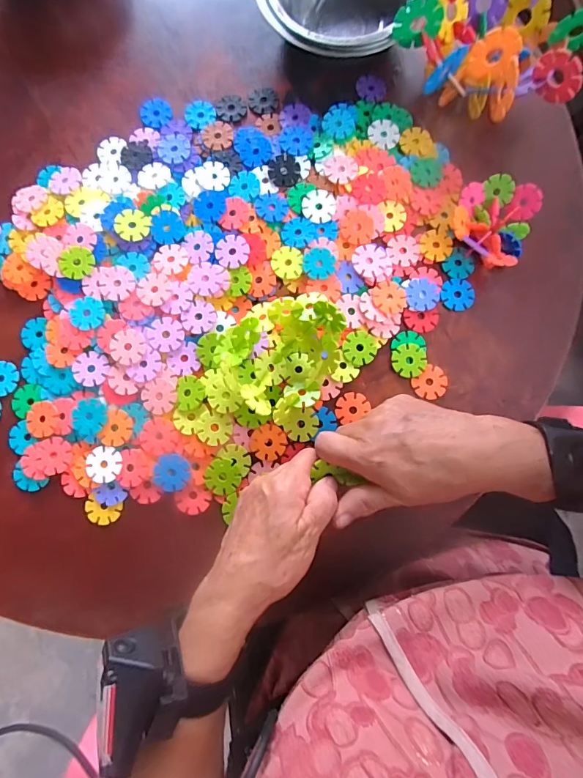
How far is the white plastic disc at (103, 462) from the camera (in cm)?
35.7
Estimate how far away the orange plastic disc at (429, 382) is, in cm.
37.6
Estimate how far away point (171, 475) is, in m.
0.356
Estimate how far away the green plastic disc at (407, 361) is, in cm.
37.8
